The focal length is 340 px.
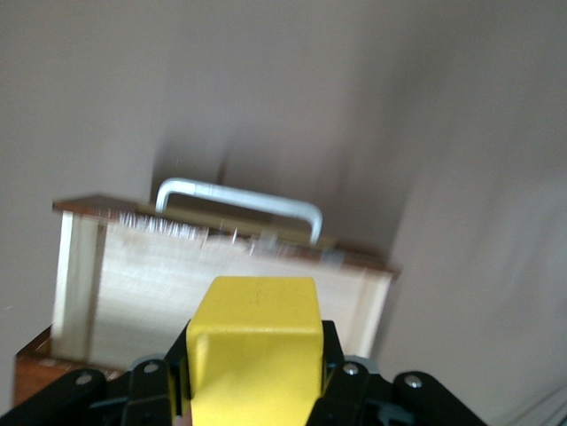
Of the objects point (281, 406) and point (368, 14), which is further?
point (368, 14)

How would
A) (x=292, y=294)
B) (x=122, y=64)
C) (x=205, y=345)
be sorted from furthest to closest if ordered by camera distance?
(x=122, y=64)
(x=292, y=294)
(x=205, y=345)

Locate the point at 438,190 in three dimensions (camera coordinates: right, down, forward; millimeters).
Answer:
(216, -34, 481)

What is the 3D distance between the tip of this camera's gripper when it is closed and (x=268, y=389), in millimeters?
35

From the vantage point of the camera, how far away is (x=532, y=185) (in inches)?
18.81

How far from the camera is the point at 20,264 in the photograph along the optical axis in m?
0.52

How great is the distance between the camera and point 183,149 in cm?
47.3

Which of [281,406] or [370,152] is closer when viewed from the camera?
[281,406]

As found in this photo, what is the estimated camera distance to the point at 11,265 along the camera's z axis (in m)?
0.52

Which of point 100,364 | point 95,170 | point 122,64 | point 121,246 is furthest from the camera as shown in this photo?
point 95,170

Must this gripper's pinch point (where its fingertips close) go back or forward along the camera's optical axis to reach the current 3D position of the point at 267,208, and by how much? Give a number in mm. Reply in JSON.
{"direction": "forward", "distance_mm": 197}

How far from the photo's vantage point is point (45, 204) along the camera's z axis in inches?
19.52

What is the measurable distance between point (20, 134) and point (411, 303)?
61.6cm

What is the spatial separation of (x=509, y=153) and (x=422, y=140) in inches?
4.88

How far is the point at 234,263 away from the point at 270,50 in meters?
0.27

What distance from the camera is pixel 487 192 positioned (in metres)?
0.48

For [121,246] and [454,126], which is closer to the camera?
[121,246]

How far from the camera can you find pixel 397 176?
0.48 meters

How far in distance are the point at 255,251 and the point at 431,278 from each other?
0.961 ft

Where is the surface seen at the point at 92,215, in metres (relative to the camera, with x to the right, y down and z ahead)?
(-0.178, 0.001, 0.314)

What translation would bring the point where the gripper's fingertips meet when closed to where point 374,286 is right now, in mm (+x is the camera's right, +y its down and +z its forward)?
(103, 15, 194)

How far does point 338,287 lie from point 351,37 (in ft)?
1.03

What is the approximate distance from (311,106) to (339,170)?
0.10m

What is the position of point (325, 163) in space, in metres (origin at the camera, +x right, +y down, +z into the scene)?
(0.055, -0.070, 0.475)

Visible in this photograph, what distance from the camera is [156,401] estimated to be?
0.305ft

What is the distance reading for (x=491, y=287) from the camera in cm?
51.7

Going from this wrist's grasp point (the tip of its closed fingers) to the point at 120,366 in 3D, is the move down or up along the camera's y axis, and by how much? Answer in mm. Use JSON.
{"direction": "down", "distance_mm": 125}
